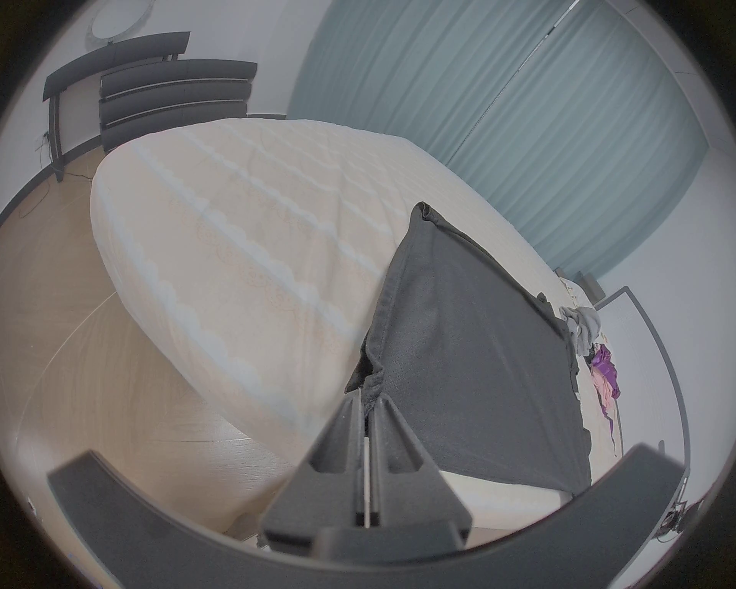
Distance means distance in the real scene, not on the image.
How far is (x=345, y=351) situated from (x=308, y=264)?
0.082 metres

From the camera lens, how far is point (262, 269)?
0.149m

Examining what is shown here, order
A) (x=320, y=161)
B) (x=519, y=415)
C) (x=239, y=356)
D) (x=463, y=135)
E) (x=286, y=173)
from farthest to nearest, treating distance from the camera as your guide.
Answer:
1. (x=463, y=135)
2. (x=320, y=161)
3. (x=286, y=173)
4. (x=519, y=415)
5. (x=239, y=356)

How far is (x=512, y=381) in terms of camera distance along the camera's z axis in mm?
204

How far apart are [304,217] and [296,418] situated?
0.188m

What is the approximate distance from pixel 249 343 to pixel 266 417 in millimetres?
51

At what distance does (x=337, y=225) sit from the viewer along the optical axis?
22.1cm

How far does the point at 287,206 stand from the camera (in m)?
0.201

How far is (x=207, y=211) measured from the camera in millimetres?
149

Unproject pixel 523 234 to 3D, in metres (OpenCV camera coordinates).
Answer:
(1.286, -0.502, 1.347)

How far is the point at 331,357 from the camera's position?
0.140m

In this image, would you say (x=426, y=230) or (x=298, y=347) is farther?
(x=426, y=230)

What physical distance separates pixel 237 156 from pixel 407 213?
0.279m

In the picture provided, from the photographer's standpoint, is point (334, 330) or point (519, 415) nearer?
point (334, 330)

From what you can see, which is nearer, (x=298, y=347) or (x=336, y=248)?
(x=298, y=347)

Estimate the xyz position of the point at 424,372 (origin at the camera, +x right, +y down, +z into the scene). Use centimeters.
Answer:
(4.7, 6.4, 15.6)

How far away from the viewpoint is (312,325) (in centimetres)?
14.6

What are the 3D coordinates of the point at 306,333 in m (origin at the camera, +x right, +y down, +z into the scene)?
(-0.045, 0.028, 0.141)

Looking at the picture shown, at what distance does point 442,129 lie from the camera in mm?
1156

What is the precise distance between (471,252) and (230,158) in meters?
0.427

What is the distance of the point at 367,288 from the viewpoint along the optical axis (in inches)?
7.53

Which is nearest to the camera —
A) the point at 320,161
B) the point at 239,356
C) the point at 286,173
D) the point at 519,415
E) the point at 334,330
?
the point at 239,356

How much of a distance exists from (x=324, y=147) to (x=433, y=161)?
88.2 cm
